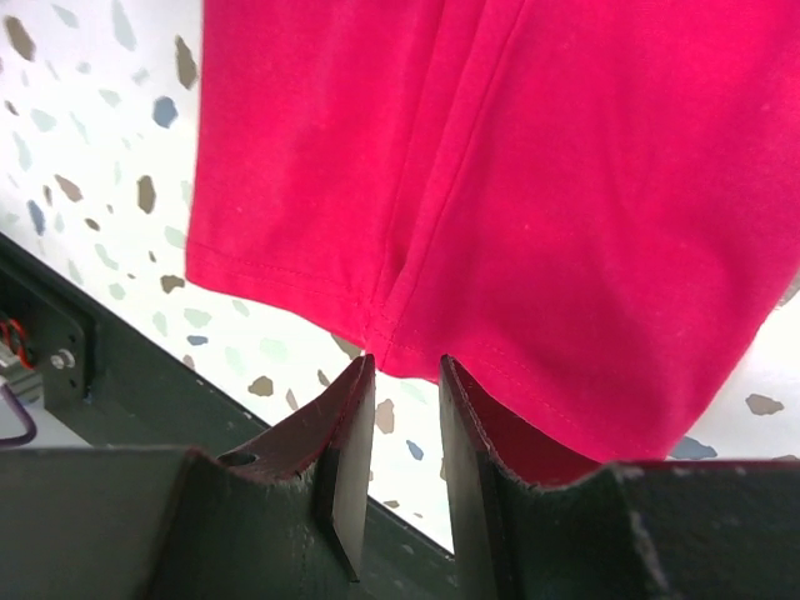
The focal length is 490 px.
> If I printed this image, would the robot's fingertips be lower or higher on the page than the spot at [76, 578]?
Higher
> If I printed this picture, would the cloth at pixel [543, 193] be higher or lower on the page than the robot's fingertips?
Higher
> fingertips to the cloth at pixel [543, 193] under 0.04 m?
No
